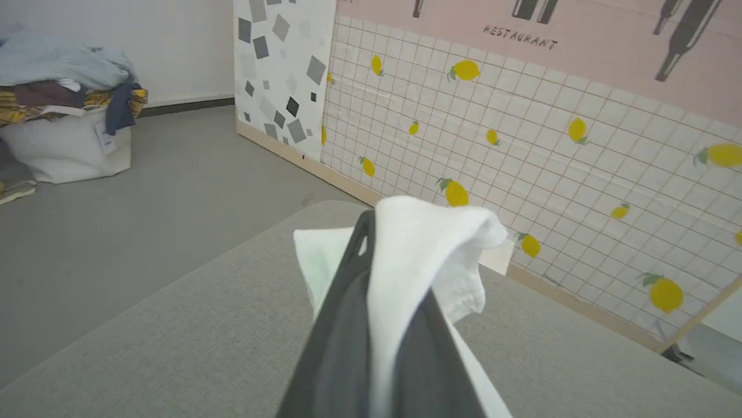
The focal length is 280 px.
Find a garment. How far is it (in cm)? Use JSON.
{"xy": [119, 116], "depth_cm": 92.1}
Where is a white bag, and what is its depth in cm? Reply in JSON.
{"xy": [68, 151], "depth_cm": 86.3}
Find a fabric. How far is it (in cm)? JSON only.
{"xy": [60, 60], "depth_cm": 77.1}
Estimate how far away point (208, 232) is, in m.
0.875
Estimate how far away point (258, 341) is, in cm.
25.8
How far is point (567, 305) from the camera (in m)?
0.834
